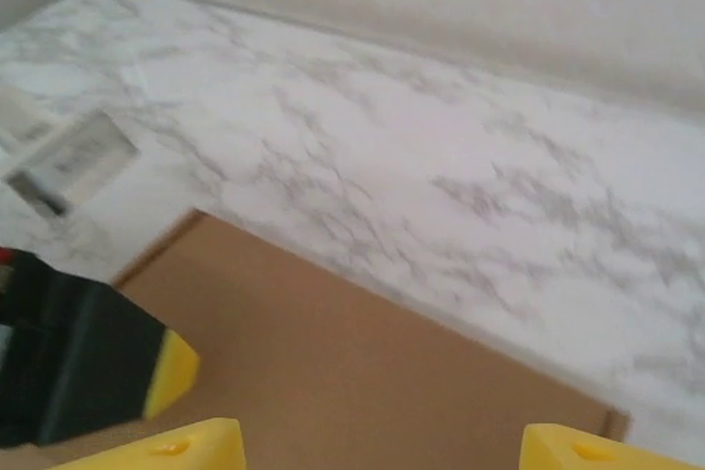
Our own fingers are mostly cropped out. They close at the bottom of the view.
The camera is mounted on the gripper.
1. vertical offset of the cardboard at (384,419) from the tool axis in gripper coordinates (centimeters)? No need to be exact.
down: 15 cm
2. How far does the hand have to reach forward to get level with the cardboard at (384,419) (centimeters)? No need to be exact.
approximately 17 cm
